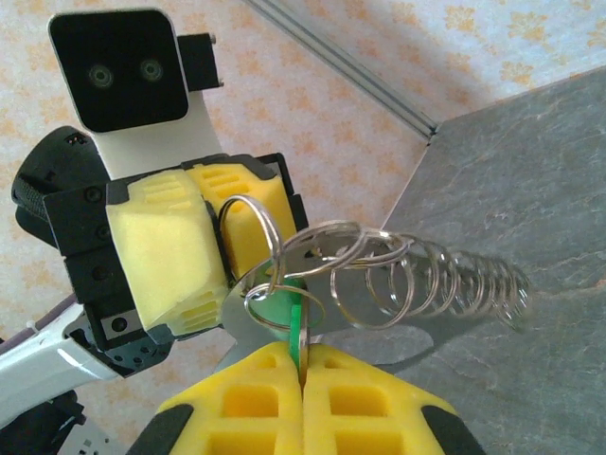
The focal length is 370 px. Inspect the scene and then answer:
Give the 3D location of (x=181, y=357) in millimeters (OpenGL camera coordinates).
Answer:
(-262, -279, -770)

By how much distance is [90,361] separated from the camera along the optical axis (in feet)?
0.88

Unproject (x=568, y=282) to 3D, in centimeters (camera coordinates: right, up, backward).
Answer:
(25.2, -5.5, -35.3)

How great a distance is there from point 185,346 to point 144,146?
70.6cm

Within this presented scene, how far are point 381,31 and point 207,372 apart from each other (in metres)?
0.75

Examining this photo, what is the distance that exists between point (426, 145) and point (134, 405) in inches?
33.05

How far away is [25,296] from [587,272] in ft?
2.85

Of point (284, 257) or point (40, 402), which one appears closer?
point (284, 257)

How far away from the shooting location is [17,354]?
292mm

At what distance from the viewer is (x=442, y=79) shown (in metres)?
0.68

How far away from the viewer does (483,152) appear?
1.950ft

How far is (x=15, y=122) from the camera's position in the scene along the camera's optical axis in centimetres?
66.6

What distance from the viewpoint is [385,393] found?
69 mm

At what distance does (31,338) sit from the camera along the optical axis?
298 millimetres

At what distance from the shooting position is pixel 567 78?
0.51 m

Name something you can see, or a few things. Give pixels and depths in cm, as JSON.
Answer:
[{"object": "keys", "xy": [300, 318], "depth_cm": 9.1}]

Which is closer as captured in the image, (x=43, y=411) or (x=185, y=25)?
(x=43, y=411)

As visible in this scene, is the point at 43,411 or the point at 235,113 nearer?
the point at 43,411
